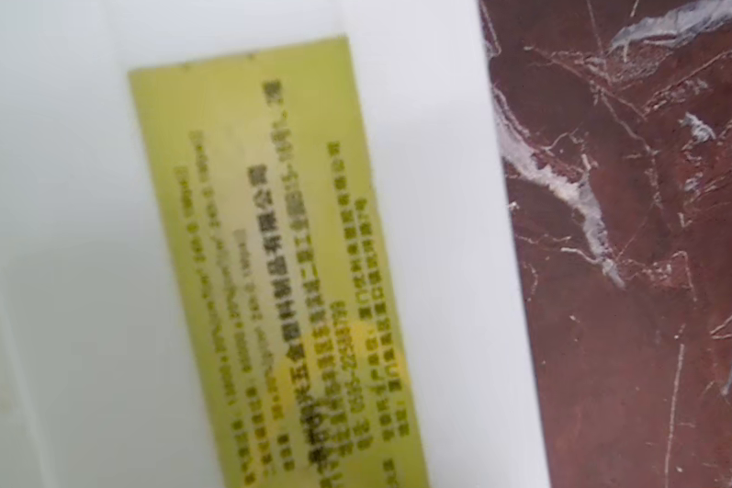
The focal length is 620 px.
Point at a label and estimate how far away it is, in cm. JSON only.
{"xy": [250, 120], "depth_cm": 8.2}
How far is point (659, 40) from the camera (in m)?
0.210
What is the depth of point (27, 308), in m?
0.078
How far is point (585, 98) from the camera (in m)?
0.204
